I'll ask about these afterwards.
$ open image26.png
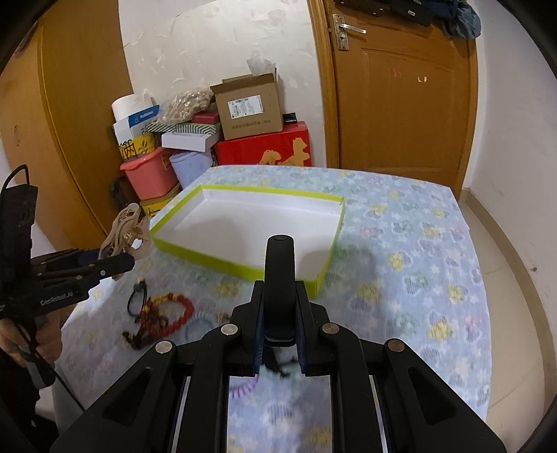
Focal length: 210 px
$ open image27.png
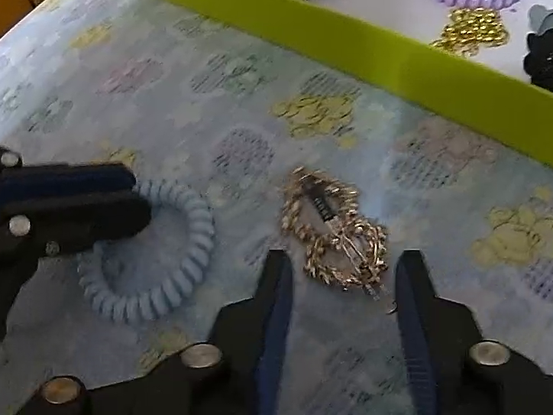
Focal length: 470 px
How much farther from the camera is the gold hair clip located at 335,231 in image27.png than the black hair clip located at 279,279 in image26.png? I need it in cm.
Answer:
4.5 cm
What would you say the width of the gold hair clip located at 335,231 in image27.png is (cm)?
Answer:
3.6 cm
